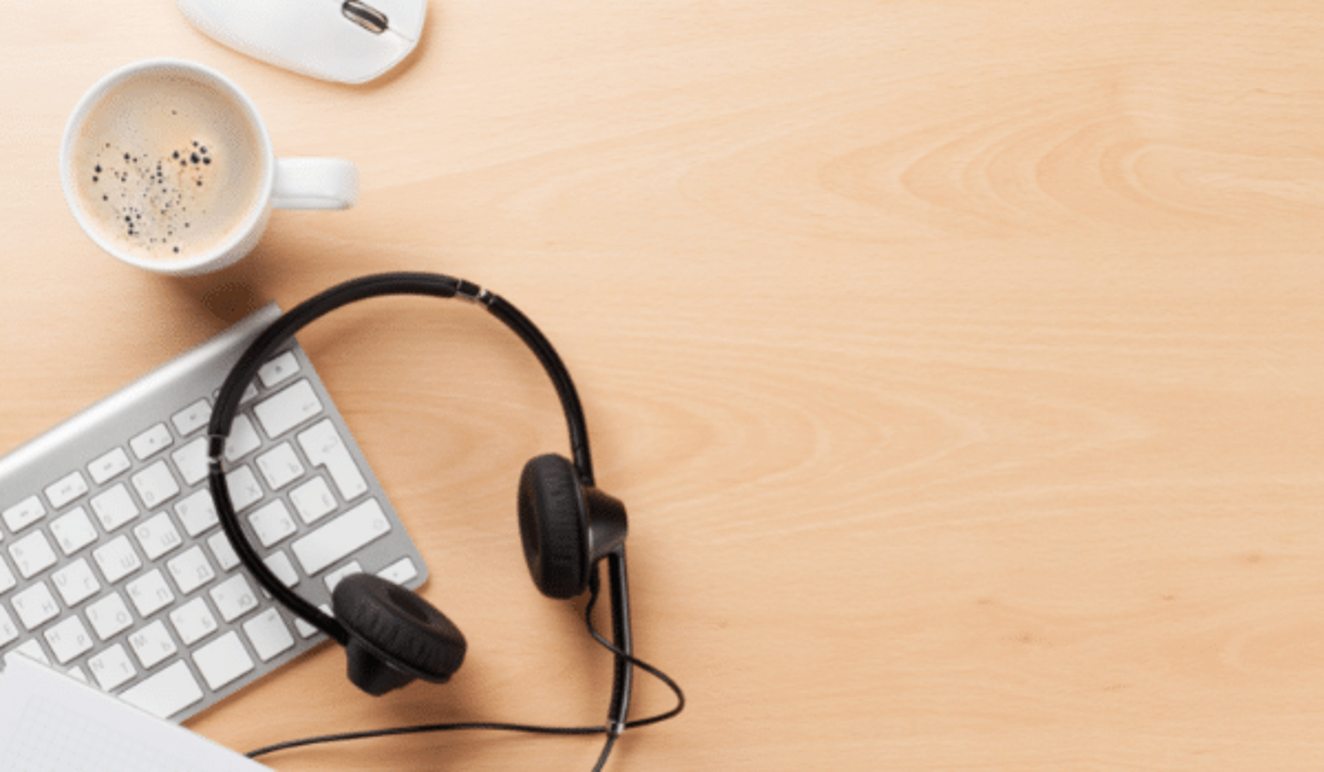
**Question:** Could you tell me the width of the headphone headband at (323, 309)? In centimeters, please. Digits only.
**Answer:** 13.9

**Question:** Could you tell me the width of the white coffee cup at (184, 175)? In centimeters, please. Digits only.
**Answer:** 8.1

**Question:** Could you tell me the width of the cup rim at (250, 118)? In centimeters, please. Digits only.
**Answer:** 8.2

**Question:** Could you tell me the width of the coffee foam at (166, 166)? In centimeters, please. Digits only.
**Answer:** 7.4

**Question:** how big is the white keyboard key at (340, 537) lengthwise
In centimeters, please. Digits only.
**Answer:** 3.9

